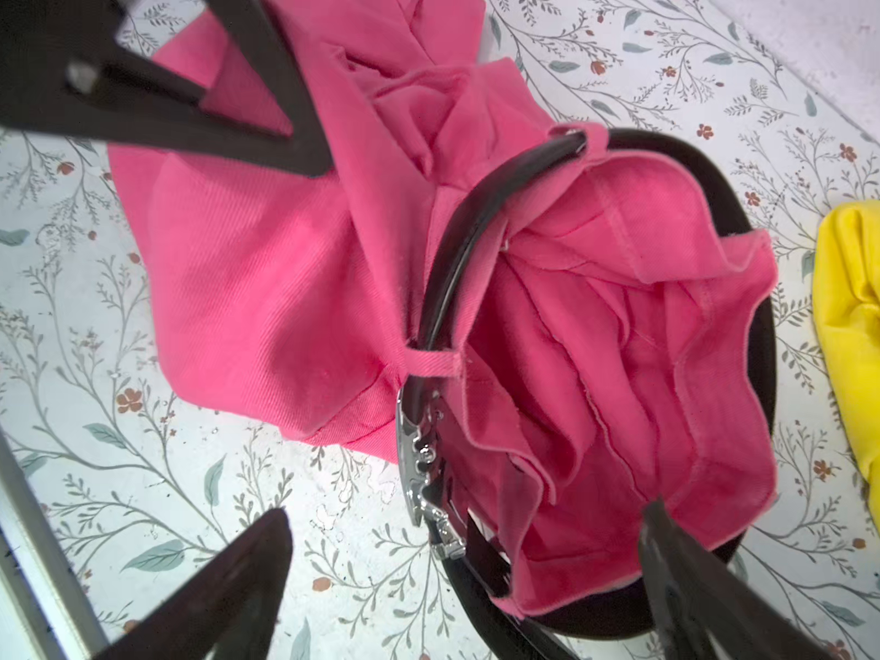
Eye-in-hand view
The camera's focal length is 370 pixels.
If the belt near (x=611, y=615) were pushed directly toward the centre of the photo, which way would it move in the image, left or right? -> Left
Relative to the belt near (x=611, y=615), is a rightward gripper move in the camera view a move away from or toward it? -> Toward
